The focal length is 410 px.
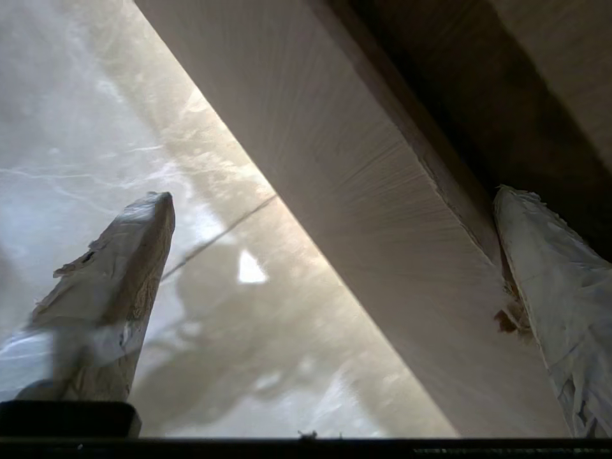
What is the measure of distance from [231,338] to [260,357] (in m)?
0.042

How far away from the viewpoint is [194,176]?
49.1cm

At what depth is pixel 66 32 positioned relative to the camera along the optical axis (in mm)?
484

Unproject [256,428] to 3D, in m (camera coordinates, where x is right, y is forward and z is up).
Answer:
(-0.061, 0.508, -0.246)

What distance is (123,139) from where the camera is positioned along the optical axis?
489 millimetres

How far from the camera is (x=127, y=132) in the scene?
48.8cm

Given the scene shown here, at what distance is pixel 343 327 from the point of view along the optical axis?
50.4 cm

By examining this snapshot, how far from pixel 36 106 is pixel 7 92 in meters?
0.039

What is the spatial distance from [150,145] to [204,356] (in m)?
0.261

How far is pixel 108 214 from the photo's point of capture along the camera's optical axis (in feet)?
1.617

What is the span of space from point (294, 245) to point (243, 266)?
6.6cm

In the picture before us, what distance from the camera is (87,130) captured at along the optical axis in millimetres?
488

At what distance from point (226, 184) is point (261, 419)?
0.290 meters

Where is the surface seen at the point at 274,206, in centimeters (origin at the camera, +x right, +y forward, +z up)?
(-3.8, 50.2, 2.7)

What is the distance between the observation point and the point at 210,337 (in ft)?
1.637

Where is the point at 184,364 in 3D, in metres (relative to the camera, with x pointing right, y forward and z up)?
(-0.148, 0.500, -0.165)

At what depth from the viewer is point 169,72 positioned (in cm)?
48.7

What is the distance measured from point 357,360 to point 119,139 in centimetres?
39.1
